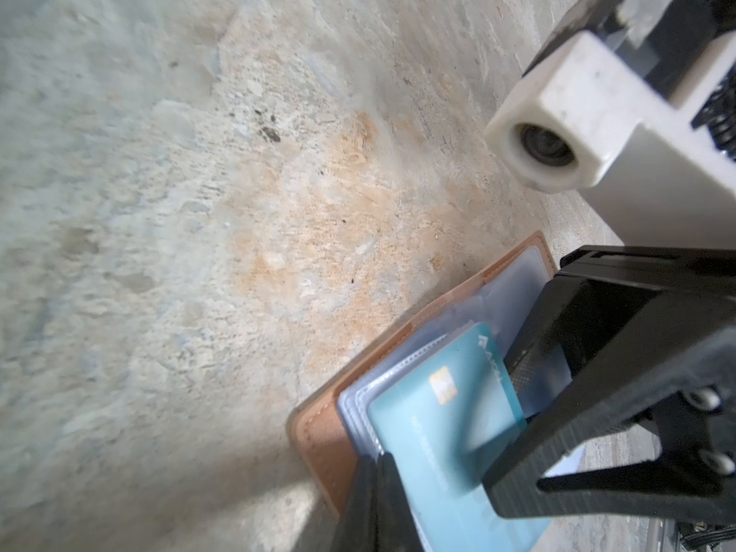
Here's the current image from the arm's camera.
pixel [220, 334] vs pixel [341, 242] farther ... pixel [341, 242]
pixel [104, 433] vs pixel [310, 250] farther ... pixel [310, 250]
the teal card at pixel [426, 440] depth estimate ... 9.8 centimeters
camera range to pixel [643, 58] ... 7.7 centimeters
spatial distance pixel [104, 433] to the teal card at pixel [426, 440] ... 8.5 centimeters
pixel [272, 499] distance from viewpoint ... 8.1 centimeters
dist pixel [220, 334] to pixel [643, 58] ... 12.5 centimeters
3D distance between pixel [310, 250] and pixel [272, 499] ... 6.9 centimeters
